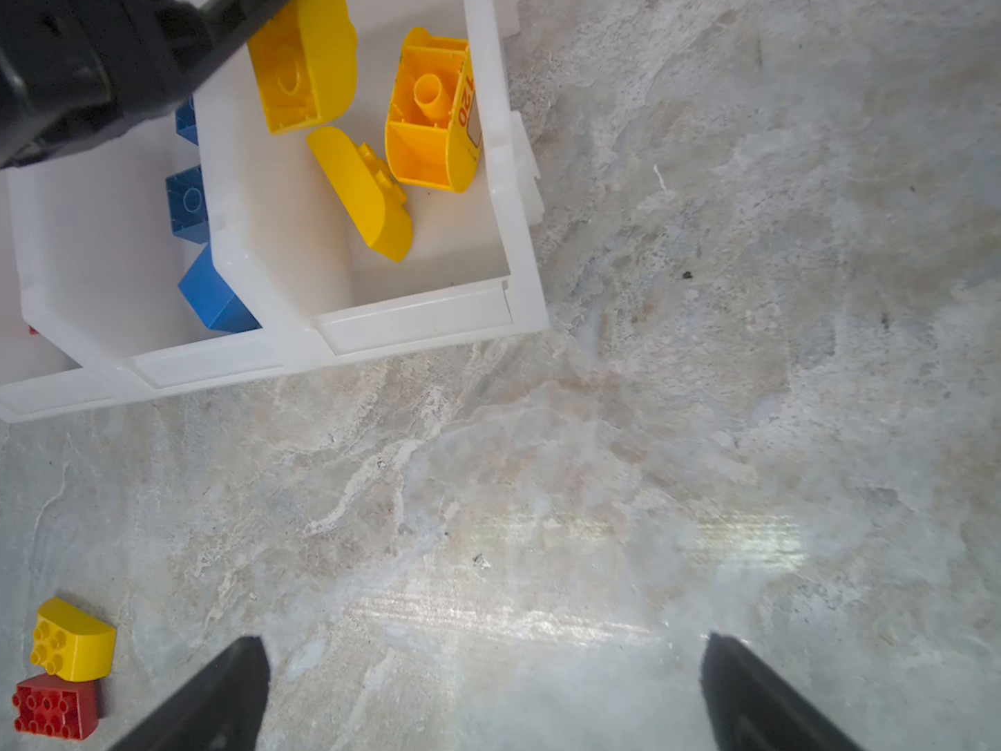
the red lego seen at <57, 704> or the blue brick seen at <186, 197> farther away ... red lego
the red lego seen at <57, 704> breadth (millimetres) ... 38
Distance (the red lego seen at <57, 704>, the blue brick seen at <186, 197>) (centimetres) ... 33.0
